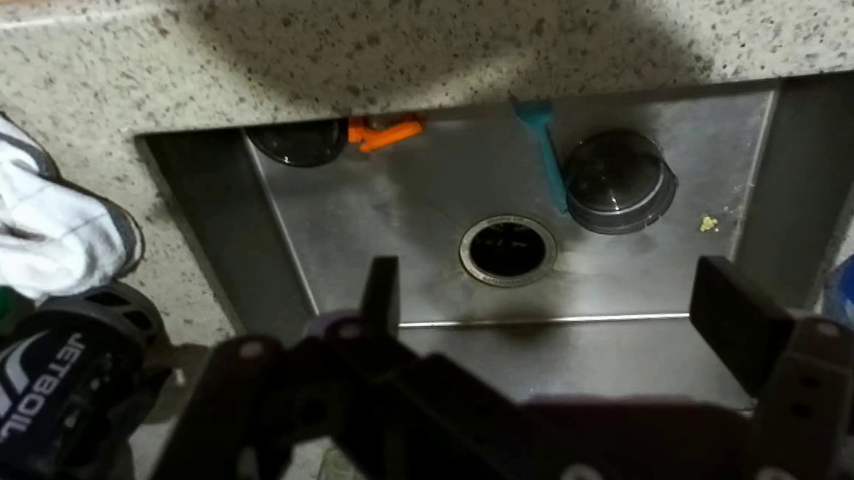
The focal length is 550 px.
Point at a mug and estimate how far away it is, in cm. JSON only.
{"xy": [44, 386], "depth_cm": 39.6}
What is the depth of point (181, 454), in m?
0.082
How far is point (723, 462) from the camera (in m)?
0.082
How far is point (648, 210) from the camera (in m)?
0.566
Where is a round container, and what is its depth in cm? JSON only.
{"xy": [616, 181], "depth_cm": 55.6}
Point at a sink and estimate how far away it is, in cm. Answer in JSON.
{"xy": [378, 215], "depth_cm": 62.7}
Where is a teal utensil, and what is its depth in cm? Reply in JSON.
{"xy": [546, 155], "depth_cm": 55.8}
